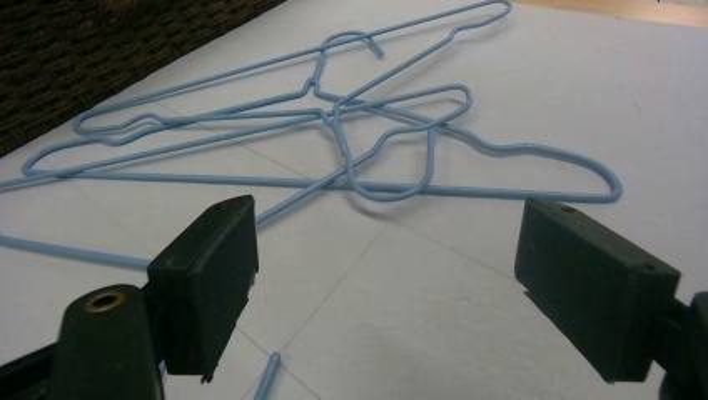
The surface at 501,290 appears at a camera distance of 17 centimetres.
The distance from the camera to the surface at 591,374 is 14 centimetres.
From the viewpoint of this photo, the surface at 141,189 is 24 centimetres away.
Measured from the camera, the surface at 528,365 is 14 centimetres away.
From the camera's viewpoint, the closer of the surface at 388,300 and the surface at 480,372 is the surface at 480,372.
